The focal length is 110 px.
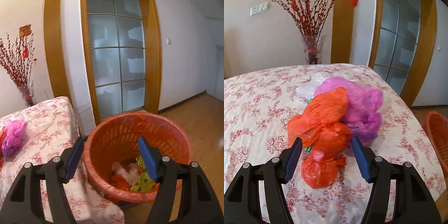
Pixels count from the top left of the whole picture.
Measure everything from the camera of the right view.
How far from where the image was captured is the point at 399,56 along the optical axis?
116.5 centimetres

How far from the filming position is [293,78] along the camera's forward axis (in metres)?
0.336

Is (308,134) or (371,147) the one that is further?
(371,147)

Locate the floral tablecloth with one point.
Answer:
(233,112)

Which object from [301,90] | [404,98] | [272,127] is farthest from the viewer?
[404,98]

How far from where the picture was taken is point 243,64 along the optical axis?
642 mm

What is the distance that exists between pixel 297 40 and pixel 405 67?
154.4 centimetres

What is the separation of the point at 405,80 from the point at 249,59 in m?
2.130

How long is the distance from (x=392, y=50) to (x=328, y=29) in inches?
37.47

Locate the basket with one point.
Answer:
[445,142]

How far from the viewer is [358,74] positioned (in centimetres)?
40.6

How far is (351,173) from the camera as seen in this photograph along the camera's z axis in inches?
5.46

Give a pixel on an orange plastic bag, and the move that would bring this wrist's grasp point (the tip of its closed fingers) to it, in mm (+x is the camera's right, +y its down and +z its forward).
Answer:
(326, 124), offset (-2, -19, 3)

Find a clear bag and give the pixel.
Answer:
(309, 86)

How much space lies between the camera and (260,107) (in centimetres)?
21.6

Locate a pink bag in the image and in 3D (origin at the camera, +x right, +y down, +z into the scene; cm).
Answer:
(364, 105), at (4.8, -1.1, 17.5)

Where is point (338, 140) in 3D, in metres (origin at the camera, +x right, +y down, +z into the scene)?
(0.003, 0.034, 0.125)

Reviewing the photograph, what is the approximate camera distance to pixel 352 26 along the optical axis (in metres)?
0.631

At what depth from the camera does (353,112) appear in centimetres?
16.5

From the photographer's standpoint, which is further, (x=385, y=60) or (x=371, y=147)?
(x=385, y=60)

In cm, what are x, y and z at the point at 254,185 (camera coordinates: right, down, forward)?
(-5.9, 5.5, 4.6)

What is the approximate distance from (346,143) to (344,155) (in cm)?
3.8
